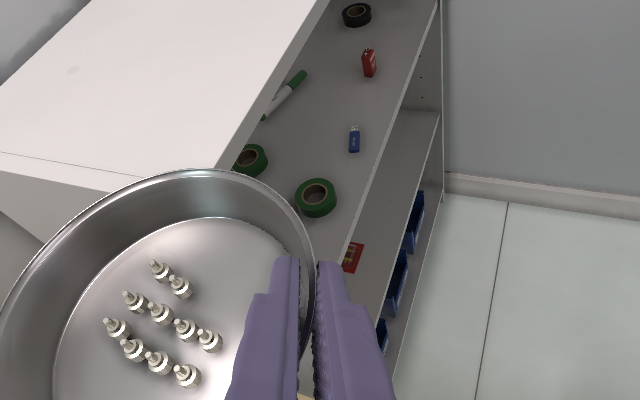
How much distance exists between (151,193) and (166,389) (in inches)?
3.95

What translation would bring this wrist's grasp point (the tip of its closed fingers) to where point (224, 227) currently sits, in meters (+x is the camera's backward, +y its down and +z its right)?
(-0.045, -0.023, -0.046)

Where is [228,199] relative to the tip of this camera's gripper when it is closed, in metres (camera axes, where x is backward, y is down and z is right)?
(-0.038, -0.038, -0.042)

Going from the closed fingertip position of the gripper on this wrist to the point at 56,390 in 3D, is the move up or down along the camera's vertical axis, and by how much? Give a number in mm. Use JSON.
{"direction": "down", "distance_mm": 51}

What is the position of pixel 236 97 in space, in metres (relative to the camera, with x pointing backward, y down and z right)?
(-0.365, -0.083, -0.067)

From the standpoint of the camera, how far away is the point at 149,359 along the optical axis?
7.66 inches

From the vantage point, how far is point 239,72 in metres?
0.39

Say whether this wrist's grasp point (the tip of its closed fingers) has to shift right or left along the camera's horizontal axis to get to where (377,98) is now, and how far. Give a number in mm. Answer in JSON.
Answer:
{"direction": "right", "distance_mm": 109}

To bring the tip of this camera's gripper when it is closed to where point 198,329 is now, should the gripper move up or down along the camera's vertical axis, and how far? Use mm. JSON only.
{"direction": "down", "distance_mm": 22}

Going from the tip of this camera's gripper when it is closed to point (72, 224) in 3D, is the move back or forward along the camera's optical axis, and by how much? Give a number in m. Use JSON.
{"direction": "forward", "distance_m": 0.030}

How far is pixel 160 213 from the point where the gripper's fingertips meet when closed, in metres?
0.10

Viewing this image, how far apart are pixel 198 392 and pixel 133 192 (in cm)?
10.9

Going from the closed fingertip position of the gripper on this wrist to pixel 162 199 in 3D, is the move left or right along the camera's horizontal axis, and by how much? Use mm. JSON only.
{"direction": "left", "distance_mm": 80}

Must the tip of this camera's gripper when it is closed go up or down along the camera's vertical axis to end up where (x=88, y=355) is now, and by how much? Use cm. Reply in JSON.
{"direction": "down", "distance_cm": 3.8}

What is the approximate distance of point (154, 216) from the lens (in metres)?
0.25

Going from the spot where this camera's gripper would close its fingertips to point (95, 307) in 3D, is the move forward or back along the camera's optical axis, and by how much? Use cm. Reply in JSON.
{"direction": "forward", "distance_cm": 3.1}

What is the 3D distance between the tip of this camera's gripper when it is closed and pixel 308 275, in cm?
1.5

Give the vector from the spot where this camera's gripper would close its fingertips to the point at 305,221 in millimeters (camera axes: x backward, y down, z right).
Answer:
(-474, -6, -15)

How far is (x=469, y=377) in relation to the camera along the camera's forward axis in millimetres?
1176

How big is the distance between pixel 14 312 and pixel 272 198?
0.13m
